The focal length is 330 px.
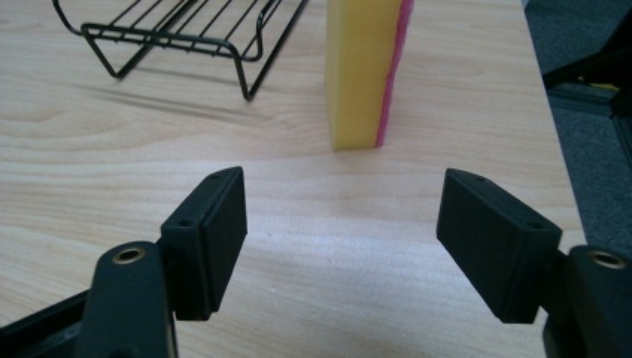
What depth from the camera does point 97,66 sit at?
25.4 centimetres

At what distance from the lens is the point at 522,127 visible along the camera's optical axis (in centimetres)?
20.3

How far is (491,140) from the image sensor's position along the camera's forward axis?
7.78 inches

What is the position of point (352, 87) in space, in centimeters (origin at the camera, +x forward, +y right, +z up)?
(15.7, 1.8, 4.4)

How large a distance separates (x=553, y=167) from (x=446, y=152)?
0.197ft

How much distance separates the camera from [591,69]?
104.2cm

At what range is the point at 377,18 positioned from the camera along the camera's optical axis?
0.130 meters

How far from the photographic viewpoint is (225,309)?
146mm

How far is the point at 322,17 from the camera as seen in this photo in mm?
285

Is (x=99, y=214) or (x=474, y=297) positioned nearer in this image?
(x=474, y=297)

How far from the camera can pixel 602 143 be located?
102.9cm

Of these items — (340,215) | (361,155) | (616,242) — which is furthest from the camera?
(616,242)

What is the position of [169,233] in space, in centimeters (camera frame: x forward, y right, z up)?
(6.7, -3.0, -1.1)

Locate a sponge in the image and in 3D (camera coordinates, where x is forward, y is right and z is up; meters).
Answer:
[368,70], at (0.150, 0.025, 0.050)

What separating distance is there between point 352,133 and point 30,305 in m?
0.178

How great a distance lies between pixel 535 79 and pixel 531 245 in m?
0.215

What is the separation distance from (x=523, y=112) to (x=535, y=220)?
0.175 meters
